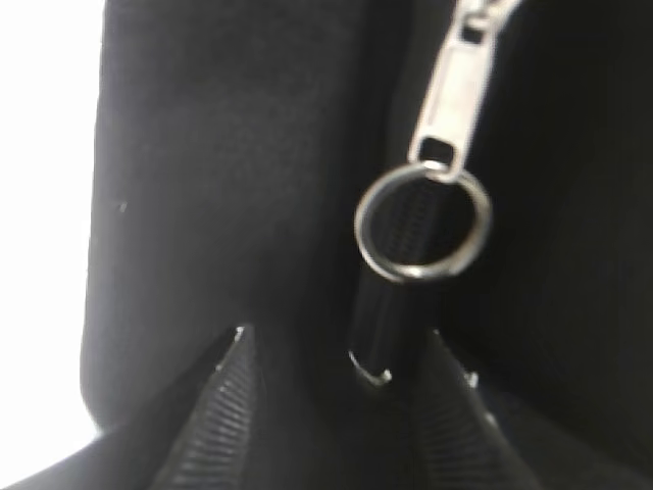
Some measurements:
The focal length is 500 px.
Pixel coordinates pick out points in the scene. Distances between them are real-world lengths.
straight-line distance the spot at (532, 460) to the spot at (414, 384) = 5 centimetres
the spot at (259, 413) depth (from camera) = 12 centimetres
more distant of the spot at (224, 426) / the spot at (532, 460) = the spot at (224, 426)
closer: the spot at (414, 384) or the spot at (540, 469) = the spot at (540, 469)
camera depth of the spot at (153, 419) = 8 centimetres
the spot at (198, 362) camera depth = 10 centimetres
